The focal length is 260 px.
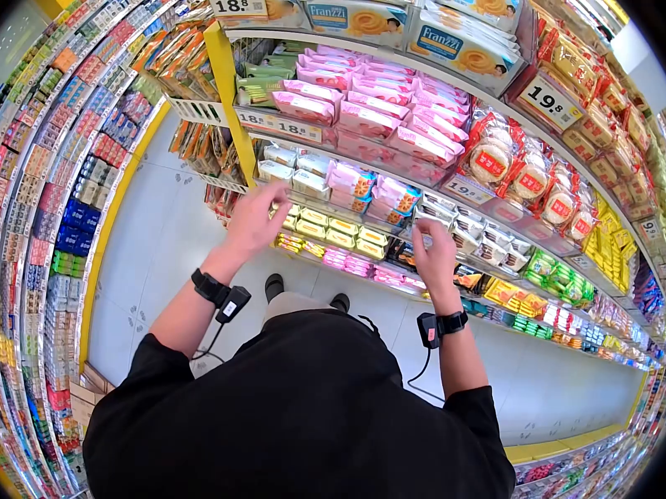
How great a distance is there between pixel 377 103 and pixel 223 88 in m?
0.29

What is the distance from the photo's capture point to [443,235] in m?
0.43

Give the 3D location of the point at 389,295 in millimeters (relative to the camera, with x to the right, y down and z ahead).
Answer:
(379, 302, 1659)

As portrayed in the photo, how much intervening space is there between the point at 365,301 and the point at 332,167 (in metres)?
1.17

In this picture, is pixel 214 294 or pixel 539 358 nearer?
pixel 214 294

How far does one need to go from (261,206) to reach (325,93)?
21.8 cm

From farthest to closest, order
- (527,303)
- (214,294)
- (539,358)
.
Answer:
(539,358) > (527,303) > (214,294)

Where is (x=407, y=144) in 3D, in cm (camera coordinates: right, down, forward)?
(12.1, -16.8, 37.3)

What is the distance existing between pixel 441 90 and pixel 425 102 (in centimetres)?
7.7

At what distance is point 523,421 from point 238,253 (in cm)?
302.5

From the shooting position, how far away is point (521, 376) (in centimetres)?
158.8

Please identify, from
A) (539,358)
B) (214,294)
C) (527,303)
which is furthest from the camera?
(539,358)

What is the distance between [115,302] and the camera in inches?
61.39

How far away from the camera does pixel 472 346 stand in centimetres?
41.4

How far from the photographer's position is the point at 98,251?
1.53 metres

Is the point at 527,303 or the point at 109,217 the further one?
the point at 109,217

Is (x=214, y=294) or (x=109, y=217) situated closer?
(x=214, y=294)

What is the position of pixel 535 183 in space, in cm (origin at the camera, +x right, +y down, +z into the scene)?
(39.2, -12.9, 36.7)

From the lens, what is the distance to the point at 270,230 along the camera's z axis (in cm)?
41.7

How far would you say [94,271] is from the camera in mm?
1508

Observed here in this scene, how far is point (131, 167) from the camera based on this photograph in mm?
1630

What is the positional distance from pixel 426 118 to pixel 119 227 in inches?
92.51

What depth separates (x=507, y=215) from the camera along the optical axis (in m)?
0.45
